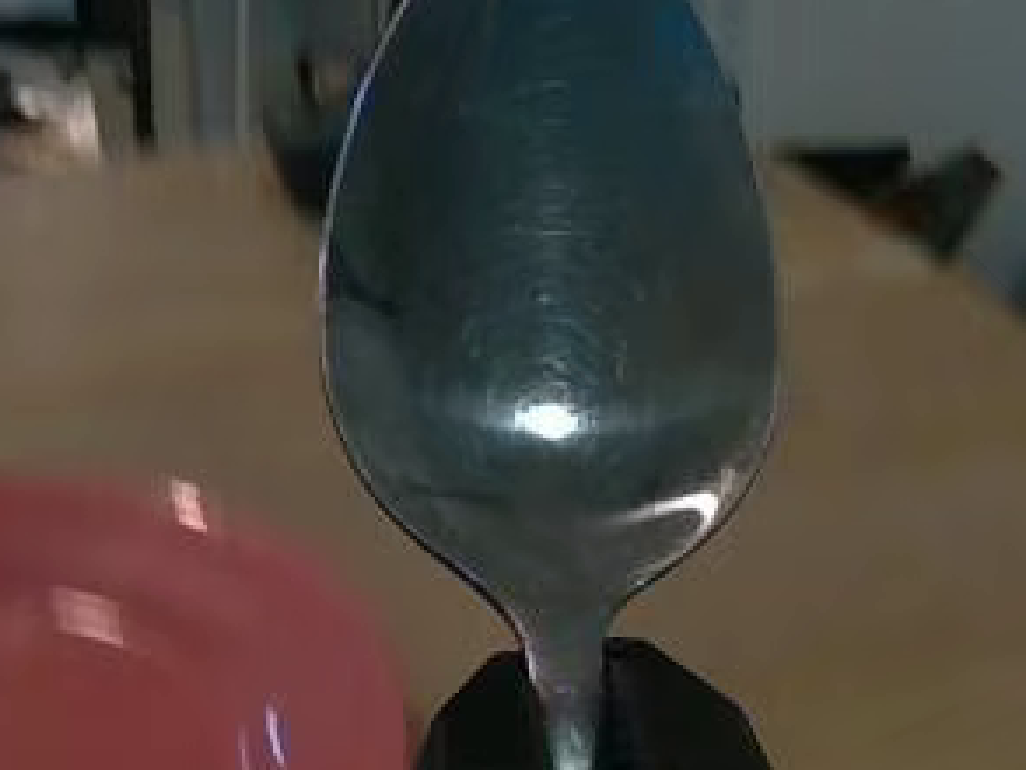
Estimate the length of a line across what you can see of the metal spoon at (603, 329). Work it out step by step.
True span: about 3.9 cm
Edges: (323, 329), (775, 329)
Span in the image = 775 - 323 = 452 px
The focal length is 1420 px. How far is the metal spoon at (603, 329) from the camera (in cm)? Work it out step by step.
Distance from the camera = focal length * true span / span in the image = 1420 * 3.9 / 452 = 12.3 cm
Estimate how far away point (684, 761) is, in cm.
8.4
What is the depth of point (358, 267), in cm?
12.4
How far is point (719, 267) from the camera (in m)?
0.124
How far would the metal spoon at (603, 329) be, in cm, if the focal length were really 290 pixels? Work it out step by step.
Distance from the camera = focal length * true span / span in the image = 290 * 3.9 / 452 = 2.5 cm
